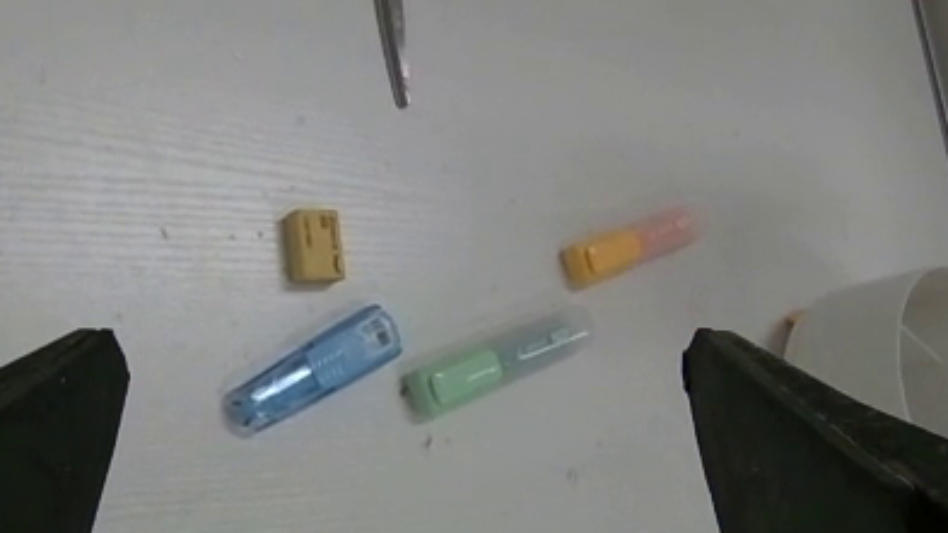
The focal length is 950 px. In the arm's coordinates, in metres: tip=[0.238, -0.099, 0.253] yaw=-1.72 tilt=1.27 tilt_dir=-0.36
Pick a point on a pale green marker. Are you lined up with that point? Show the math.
Pale green marker: at (486, 365)
Spot straight below the gripper: (57, 466)
Offset right in the image ≈ 0.187 m
Offset up in the image ≈ 0.054 m
Image right, in the arm's axes = (cos(yaw), sin(yaw)) = (cos(-1.72), sin(-1.72)) = (-0.149, -0.989)
Image up, in the arm's axes = (-sin(yaw), cos(yaw)) = (0.989, -0.149)
Move = offset right × image right + offset up × image up = 0.187 × (-0.149, -0.989) + 0.054 × (0.989, -0.149) = (0.026, -0.193) m
Target = tip + move = (0.238, -0.099) + (0.026, -0.193) = (0.264, -0.292) m
Distance to move = √(0.026² + (-0.193)²) = 0.195 m
Lined up (within 0.02 m)? 0.195 ≥ 0.02, so no
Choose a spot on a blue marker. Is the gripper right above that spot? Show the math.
Blue marker: at (363, 341)
Spot straight below the gripper: (57, 466)
Offset right in the image ≈ 0.120 m
Offset up in the image ≈ 0.060 m
Image right, in the arm's axes = (cos(yaw), sin(yaw)) = (cos(-1.72), sin(-1.72)) = (-0.149, -0.989)
Image up, in the arm's axes = (-sin(yaw), cos(yaw)) = (0.989, -0.149)
Move = offset right × image right + offset up × image up = 0.120 × (-0.149, -0.989) + 0.060 × (0.989, -0.149) = (0.041, -0.128) m
Target = tip + move = (0.238, -0.099) + (0.041, -0.128) = (0.279, -0.227) m
Distance to move = √(0.041² + (-0.128)²) = 0.134 m
Lined up (within 0.02 m)? 0.134 ≥ 0.02, so no
